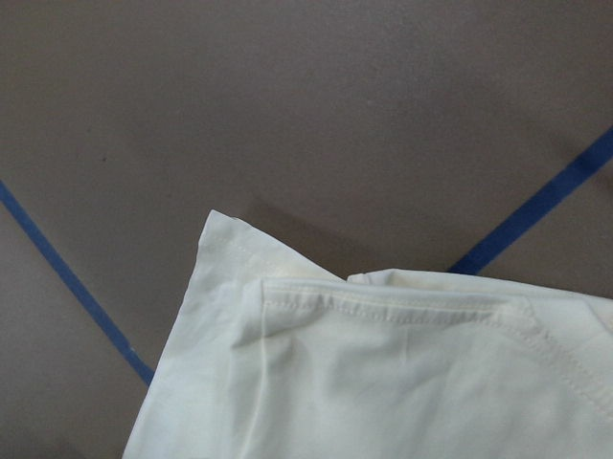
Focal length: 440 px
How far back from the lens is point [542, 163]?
19.4 centimetres.
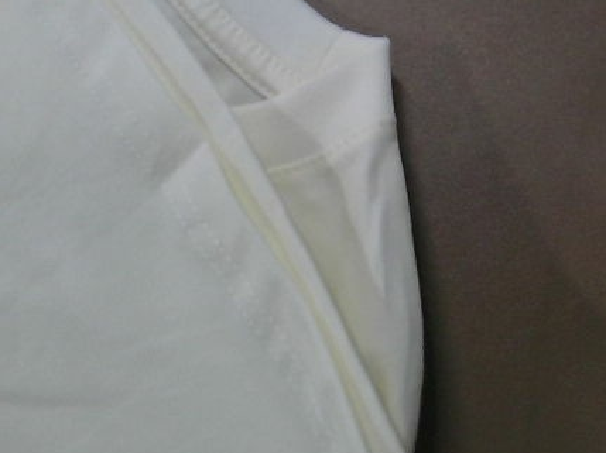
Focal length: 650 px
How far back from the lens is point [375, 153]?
17.8 centimetres.
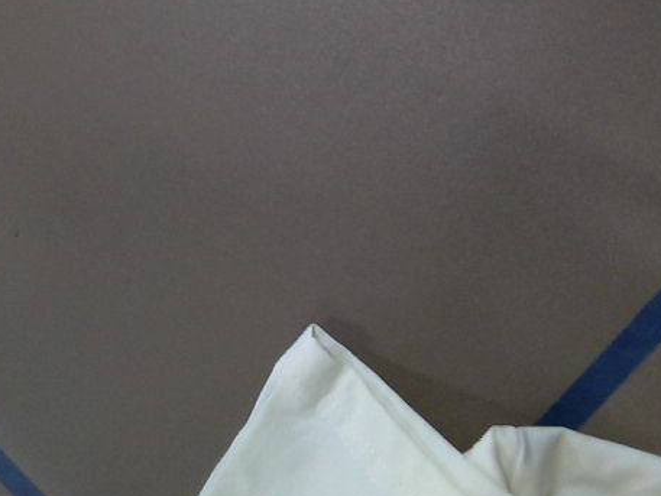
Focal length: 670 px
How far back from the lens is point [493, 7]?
20.6 centimetres.
